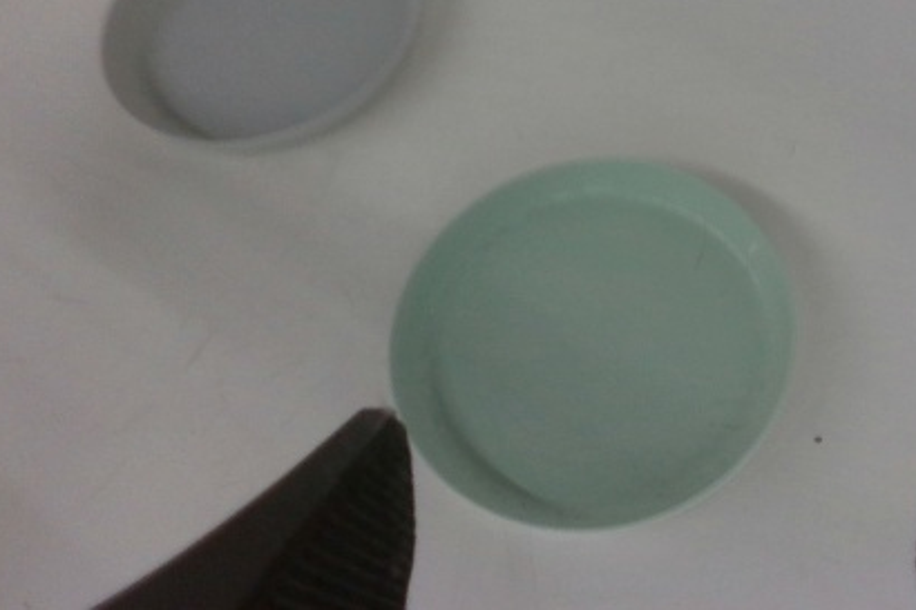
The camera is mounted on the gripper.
(1) Do you need to move left to be aligned with the green bowl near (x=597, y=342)? Reply YES or NO.
Solution: YES
(2) How far forward until the jaws are level with the green bowl?
Solution: The remaining forward travel before the fingers are even with the green bowl is 31.8 centimetres.
